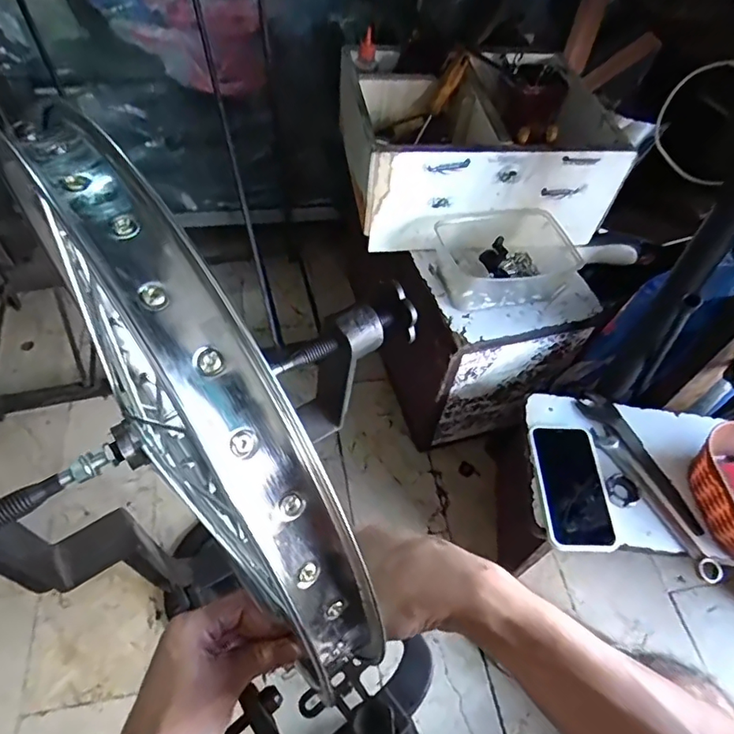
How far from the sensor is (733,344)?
578 mm

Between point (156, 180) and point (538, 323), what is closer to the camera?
point (538, 323)

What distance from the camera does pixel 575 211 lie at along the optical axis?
2.414ft

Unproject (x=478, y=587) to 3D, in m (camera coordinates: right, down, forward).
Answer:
(0.062, 0.123, 0.289)

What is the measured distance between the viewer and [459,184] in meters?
0.67

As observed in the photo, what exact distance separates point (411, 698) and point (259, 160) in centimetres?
93.2

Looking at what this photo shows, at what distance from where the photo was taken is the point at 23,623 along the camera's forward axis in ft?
2.34

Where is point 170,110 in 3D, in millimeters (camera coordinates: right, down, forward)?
(-401, -521, 1059)

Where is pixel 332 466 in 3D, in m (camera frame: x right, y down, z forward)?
(-0.057, 0.166, 0.871)

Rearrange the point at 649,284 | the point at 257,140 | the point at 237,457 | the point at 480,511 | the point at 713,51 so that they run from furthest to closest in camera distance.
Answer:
1. the point at 257,140
2. the point at 480,511
3. the point at 649,284
4. the point at 713,51
5. the point at 237,457

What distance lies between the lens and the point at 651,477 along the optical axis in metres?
0.63

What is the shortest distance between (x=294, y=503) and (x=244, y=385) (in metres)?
0.06

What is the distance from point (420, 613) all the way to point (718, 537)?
46.9 cm

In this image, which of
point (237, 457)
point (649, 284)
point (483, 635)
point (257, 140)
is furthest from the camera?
point (257, 140)

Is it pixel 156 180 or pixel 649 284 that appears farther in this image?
pixel 156 180

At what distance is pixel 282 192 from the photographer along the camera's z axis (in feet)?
3.38

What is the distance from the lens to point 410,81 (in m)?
0.73

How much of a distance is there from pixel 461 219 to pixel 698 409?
0.44m

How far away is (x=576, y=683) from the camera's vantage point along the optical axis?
27.4 cm

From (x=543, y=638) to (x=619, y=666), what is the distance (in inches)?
1.62

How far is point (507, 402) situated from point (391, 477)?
0.745 feet

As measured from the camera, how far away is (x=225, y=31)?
0.98 m

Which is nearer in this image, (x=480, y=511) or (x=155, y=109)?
(x=480, y=511)
